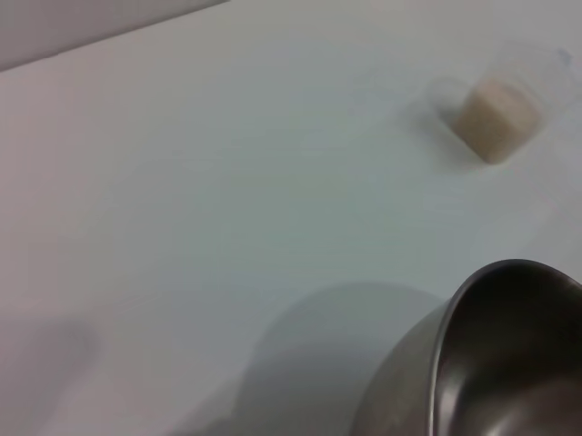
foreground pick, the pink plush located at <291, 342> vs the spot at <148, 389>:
Can't see any pink plush.
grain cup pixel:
<497, 110>
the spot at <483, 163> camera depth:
44.5 centimeters.
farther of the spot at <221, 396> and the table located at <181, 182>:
The table located at <181, 182>.
